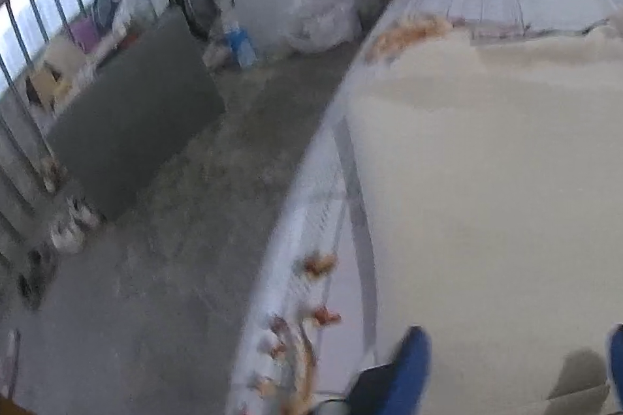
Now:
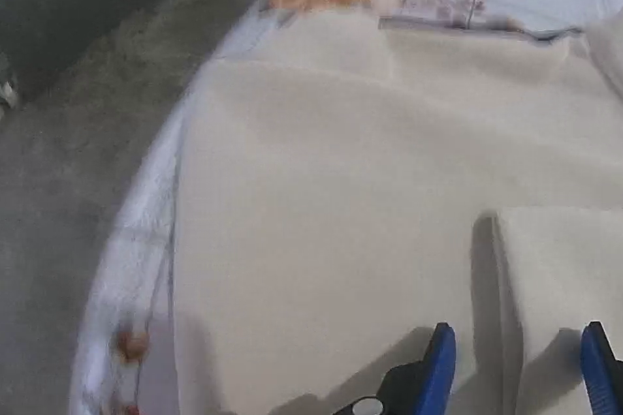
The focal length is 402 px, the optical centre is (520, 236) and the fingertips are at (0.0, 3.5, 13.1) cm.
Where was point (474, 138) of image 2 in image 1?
[556, 91]
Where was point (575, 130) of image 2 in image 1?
out of view
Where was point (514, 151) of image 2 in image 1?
[586, 95]
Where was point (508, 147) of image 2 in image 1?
[581, 93]
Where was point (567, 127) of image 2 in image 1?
[618, 80]
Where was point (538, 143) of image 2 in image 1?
[601, 88]
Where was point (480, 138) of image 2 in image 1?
[560, 91]
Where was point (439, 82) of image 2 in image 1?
[518, 71]
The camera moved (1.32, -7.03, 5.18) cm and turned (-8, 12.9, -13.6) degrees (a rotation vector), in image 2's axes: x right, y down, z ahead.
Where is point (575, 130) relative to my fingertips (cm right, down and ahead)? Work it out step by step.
Match in image 1: out of view, so can't triangulate
Depth by eye ≈ 18.0 cm
Right of the camera ≈ 2.5 cm
Down from the camera ≈ -4.9 cm
From the fingertips = (right, down, depth) - fingertips = (2.5, -4.9, 18.0) - (0.0, 3.5, 13.1) = (2.5, -8.4, 4.9) cm
Would closing now pinch that exact spot? no
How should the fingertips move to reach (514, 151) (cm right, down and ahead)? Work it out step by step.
Match in image 1: (586, 95)
Lens distortion: too large to triangulate
Depth by eye ≈ 15.2 cm
Right of the camera = (x - centre x) * depth / focal length = (514 - 520) * 15.2 / 402 = -0.2 cm
Down from the camera = (y - centre y) * depth / focal length = (151 - 236) * 15.2 / 402 = -3.2 cm
From the fingertips = (right, down, depth) - fingertips = (-0.2, -3.2, 15.2) - (0.0, 3.5, 13.1) = (-0.2, -6.7, 2.1) cm
Would closing now pinch that exact spot? no
